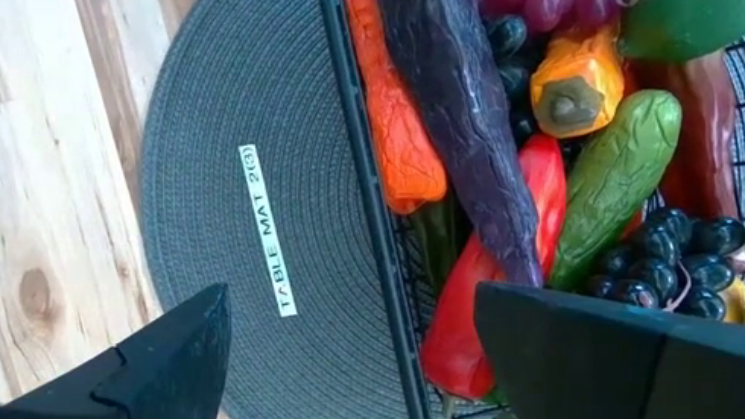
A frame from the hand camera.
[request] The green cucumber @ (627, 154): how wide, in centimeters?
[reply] Looks like 3.1cm.
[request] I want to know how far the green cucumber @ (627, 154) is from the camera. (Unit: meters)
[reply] 0.211m or so.
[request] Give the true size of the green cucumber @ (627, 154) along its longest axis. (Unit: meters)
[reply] 0.081m.
